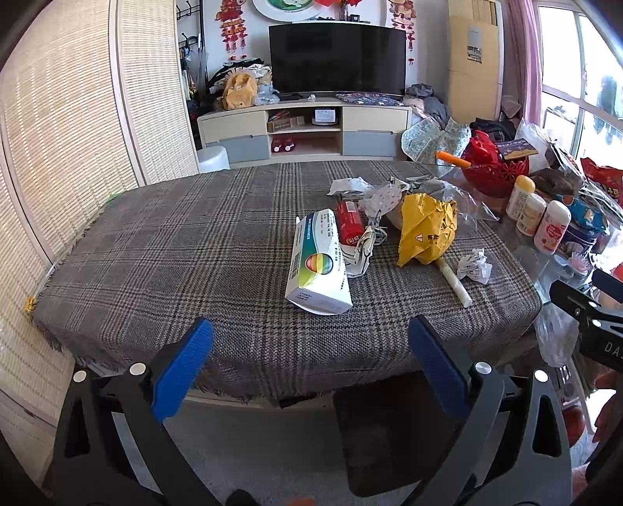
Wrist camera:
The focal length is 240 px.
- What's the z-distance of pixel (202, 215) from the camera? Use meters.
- Roughly 0.443 m.
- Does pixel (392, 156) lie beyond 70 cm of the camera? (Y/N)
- Y
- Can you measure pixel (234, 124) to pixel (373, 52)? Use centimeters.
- ~124.7 cm
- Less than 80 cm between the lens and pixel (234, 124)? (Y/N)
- N
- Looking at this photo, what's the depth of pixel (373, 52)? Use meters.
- Roughly 1.374 m from the viewpoint.
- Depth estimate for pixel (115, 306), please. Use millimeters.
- 268 mm or so.
